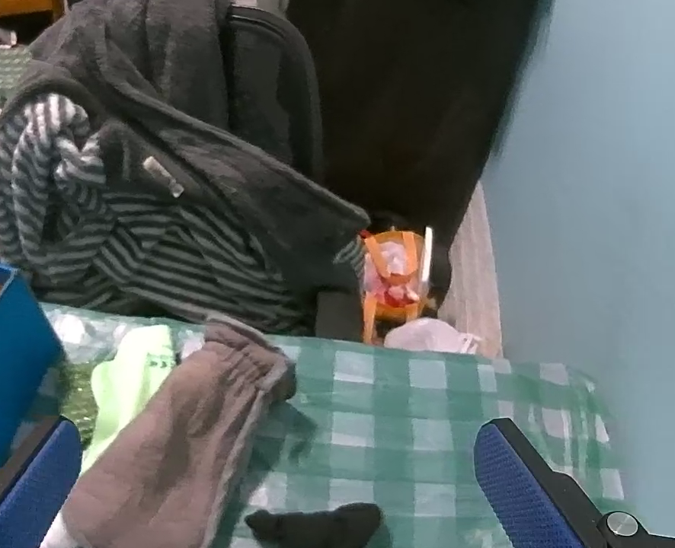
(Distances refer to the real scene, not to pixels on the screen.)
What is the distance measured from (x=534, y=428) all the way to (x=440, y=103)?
775 mm

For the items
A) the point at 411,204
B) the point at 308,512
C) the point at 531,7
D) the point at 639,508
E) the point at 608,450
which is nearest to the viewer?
the point at 308,512

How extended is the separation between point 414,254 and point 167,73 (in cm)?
63.9

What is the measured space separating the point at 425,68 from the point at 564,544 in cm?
98.9

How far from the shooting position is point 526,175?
82.4 cm

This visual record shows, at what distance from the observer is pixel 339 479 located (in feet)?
1.149

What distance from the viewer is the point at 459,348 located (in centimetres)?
80.1

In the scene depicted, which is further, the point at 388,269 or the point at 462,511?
the point at 388,269

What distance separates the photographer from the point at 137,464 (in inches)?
10.78

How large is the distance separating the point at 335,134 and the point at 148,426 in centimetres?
88.9

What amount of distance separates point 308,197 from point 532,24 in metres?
0.682

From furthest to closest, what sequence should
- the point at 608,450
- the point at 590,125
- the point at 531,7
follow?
the point at 531,7, the point at 590,125, the point at 608,450

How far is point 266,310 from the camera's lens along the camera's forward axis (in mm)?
645

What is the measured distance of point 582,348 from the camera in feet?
1.770

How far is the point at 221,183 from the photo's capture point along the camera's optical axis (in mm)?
505

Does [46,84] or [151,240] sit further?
[151,240]

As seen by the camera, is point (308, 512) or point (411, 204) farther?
point (411, 204)

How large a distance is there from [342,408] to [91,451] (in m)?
0.215

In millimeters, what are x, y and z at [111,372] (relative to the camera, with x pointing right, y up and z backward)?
(-190, -84, -360)

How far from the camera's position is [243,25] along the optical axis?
1.631 ft

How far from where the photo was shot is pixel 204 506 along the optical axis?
11.66 inches

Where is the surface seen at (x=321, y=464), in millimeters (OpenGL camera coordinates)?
(-10, -153, -356)

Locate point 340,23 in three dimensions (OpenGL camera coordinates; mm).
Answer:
(19, 516, -874)
